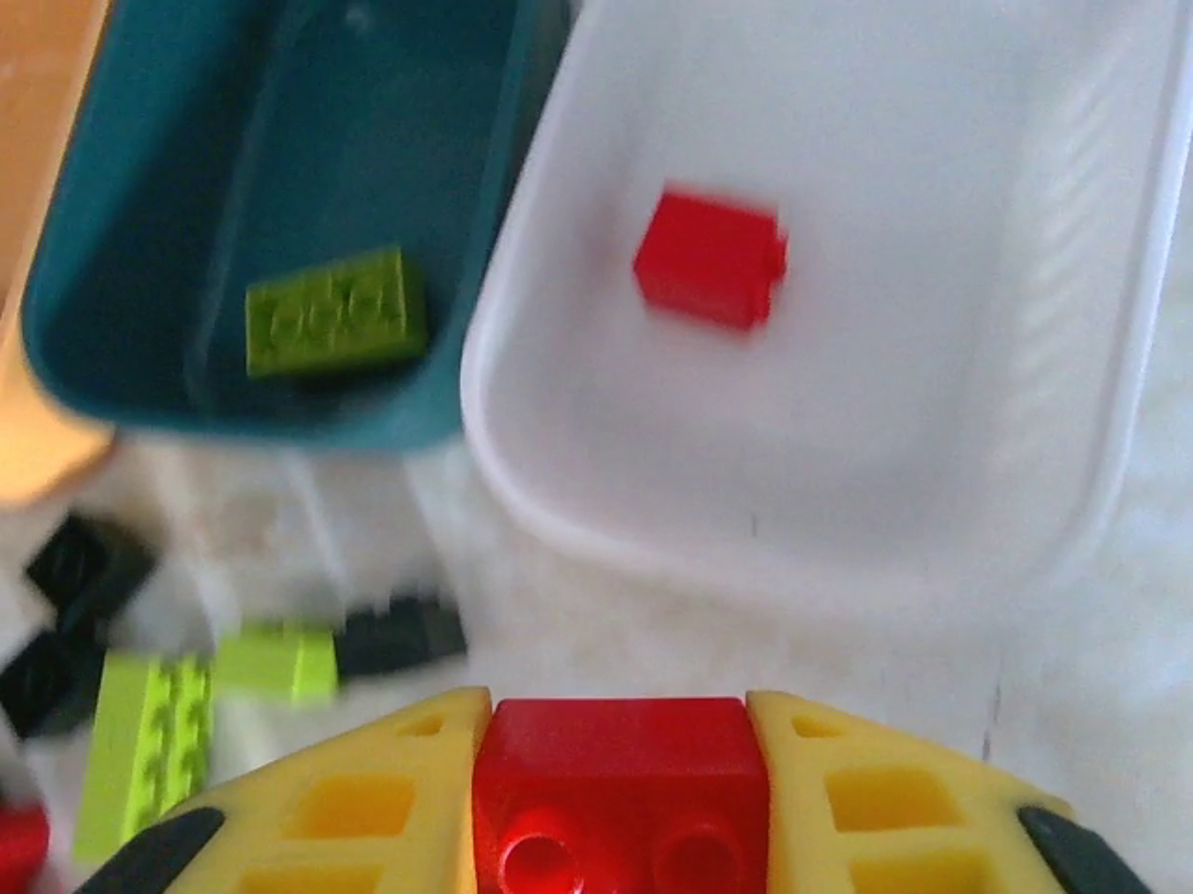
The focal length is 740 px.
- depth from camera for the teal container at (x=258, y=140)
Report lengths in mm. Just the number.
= 319
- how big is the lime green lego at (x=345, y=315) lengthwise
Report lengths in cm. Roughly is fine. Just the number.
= 7
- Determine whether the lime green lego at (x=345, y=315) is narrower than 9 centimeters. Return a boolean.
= true
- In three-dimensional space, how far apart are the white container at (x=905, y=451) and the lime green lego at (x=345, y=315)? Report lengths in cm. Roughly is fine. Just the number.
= 20
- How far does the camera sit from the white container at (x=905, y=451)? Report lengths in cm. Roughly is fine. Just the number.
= 23
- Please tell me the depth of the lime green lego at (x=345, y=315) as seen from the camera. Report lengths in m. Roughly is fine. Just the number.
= 0.27
